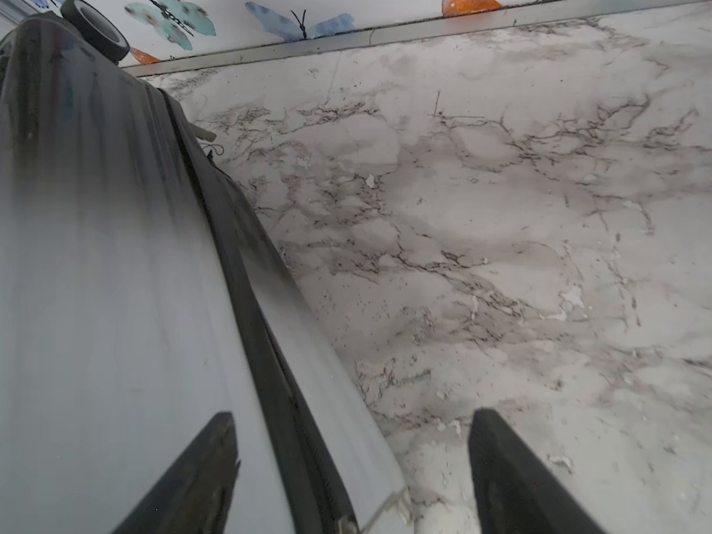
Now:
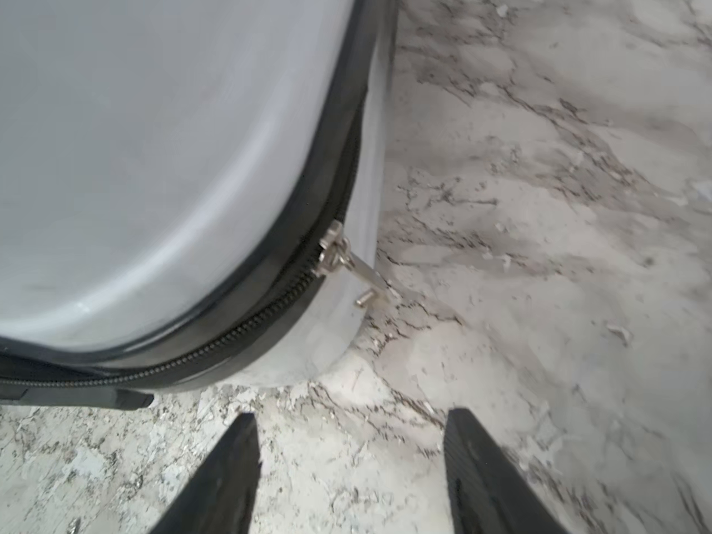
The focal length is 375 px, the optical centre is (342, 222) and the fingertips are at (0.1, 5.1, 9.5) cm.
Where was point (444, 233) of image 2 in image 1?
[402, 417]
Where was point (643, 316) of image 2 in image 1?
[573, 439]
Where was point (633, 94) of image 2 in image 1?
[493, 226]
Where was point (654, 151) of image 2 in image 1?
[526, 275]
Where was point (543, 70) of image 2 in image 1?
[420, 227]
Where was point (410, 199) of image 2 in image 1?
[365, 394]
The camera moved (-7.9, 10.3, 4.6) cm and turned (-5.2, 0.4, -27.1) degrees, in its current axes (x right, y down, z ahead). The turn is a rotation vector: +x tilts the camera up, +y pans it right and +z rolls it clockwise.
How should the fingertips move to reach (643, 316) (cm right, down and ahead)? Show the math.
In image 1: (573, 439)
Lens distortion: small
Without the rotation = (573, 439) rotated by (5.2, -0.4, 27.1) degrees = (448, 470)
Parallax in x = 448 - 643 = -195 px
Pixels from centre = 448 - 342 = 106 px
Depth = (focal length · move right - pixels from centre · move ahead) / parallax = (375 · (-7.9) - 106 · 4.6) / (-195) = (-2962.5 - 487.6) / (-195) = -3450.1 / (-195) = 17.7 cm
Right of the camera ≈ 14.2 cm
Down from the camera ≈ 4.2 cm
From the fingertips = (right, down, depth) - fingertips = (14.2, 4.2, 17.7) - (0.1, 5.1, 9.5) = (14.1, -0.9, 8.2) cm
Between the fingers? no
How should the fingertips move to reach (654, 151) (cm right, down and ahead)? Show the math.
In image 1: (526, 275)
Lens distortion: small
Without the rotation = (526, 275) rotated by (5.2, -0.4, 27.1) degrees = (484, 317)
Parallax in x = 484 - 654 = -170 px
Pixels from centre = 484 - 342 = 142 px
Depth = (focal length · move right - pixels from centre · move ahead) / parallax = (375 · (-7.9) - 142 · 4.6) / (-170) = (-2962.5 - 653.2) / (-170) = -3615.7 / (-170) = 21.3 cm
Right of the camera ≈ 17.8 cm
Down from the camera ≈ -3.8 cm
From the fingertips = (right, down, depth) - fingertips = (17.8, -3.8, 21.3) - (0.1, 5.1, 9.5) = (17.7, -8.9, 11.8) cm
Between the fingers? no
